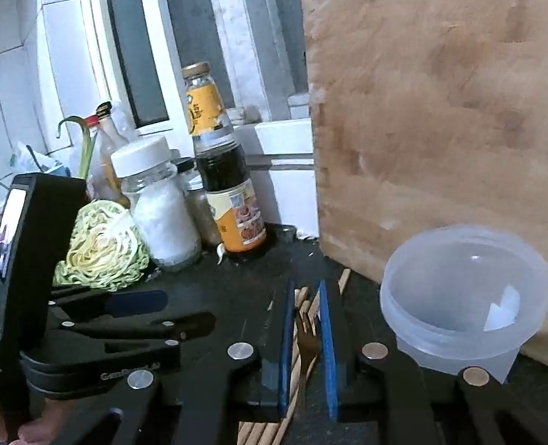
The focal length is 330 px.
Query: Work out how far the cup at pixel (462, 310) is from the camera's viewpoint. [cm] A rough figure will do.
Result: Depth: 19 centimetres.
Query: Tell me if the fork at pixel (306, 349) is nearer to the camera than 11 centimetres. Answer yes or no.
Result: No.
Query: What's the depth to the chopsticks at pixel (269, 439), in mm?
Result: The chopsticks at pixel (269, 439) sits about 192 millimetres away.
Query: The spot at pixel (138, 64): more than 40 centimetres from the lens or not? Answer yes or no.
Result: Yes.
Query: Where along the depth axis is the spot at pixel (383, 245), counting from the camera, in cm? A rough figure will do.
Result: Close to 29 centimetres.
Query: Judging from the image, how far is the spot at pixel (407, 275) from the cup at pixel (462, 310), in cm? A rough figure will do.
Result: About 6 centimetres apart.
